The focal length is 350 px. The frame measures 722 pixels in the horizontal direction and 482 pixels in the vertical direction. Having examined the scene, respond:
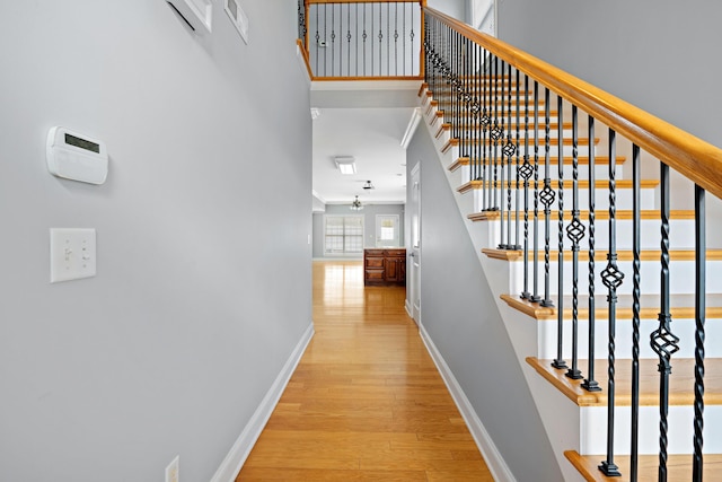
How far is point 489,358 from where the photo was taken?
1.83 meters

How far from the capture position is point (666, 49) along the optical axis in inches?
74.1

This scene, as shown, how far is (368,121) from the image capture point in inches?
171

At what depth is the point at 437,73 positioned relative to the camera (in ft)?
10.4

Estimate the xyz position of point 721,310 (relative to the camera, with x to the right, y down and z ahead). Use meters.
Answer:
(1.31, 0.25, 1.27)

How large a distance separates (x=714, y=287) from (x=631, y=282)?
359 millimetres

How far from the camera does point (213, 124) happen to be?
1.48 metres

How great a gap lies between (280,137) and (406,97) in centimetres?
191

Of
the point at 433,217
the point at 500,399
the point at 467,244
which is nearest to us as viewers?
the point at 500,399

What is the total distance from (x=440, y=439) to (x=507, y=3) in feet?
13.9

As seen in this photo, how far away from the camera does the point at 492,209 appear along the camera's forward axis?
1760 mm

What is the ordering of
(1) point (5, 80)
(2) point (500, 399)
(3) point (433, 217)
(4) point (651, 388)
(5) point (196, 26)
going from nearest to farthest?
(1) point (5, 80), (4) point (651, 388), (5) point (196, 26), (2) point (500, 399), (3) point (433, 217)

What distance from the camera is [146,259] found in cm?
104

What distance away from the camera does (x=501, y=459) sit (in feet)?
5.46

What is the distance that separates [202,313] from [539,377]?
1302mm

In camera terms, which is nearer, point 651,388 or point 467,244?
point 651,388

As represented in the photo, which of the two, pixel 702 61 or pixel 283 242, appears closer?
pixel 702 61

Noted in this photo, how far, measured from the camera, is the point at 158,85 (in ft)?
3.60

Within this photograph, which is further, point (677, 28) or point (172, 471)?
point (677, 28)

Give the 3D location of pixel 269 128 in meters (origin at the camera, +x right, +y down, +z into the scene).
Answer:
(-0.60, -0.73, 2.26)

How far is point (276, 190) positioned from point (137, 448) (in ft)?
5.70

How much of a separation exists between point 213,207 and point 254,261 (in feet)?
1.84

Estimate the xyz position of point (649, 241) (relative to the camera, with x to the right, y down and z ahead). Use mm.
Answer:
(1473, 0, 1784)
